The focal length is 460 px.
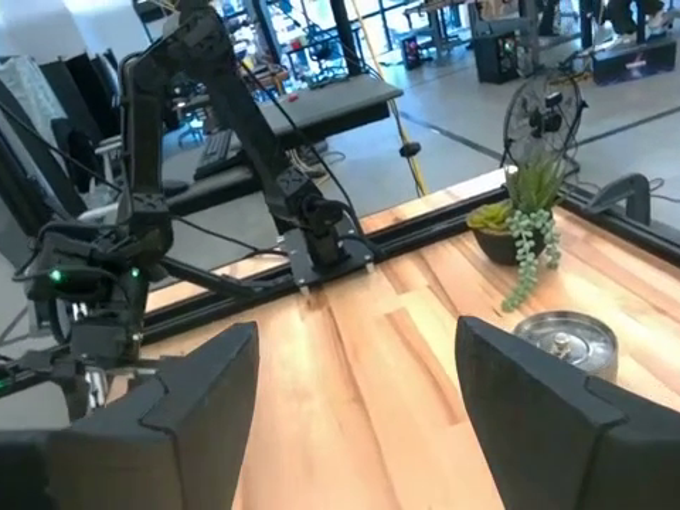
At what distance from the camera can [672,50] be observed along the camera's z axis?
3672mm

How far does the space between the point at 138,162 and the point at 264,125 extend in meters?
0.167

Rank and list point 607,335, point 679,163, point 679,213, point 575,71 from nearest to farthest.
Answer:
point 607,335, point 679,213, point 679,163, point 575,71

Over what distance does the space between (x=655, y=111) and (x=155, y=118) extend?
11.678ft

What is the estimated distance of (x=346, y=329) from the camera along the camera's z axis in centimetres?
60.5

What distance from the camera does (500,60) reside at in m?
4.747

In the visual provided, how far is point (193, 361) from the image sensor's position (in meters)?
0.077

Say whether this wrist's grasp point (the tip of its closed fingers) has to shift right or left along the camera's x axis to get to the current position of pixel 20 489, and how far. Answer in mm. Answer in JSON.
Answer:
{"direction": "left", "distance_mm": 30}

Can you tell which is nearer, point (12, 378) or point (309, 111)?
point (12, 378)

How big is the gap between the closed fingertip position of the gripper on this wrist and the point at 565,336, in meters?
0.317

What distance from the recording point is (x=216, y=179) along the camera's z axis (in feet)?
4.015

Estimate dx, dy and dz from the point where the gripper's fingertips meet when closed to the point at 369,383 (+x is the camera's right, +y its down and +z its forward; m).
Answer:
(0.026, 0.123, 0.400)

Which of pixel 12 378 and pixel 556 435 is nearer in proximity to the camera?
pixel 556 435

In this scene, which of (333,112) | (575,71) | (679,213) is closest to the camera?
(333,112)

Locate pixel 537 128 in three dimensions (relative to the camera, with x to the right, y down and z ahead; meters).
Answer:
(1.122, -0.723, 2.662)

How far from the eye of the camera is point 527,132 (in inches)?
106.39

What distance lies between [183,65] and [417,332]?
0.413m

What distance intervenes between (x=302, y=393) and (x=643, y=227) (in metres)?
0.474

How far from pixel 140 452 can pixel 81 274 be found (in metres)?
0.521

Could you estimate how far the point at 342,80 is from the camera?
1.563 metres

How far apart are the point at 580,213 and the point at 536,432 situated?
687 millimetres

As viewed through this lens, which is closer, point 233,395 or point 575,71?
point 233,395

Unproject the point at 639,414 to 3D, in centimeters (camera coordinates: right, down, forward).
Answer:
(4.1, 2.2, 6.4)

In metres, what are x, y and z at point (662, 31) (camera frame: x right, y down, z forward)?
(3.018, -2.094, 4.424)

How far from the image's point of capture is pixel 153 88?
0.503m

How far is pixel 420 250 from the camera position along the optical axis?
2.385 ft

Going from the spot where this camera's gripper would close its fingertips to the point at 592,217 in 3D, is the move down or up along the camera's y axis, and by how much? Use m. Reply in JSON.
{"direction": "up", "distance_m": 0.072}
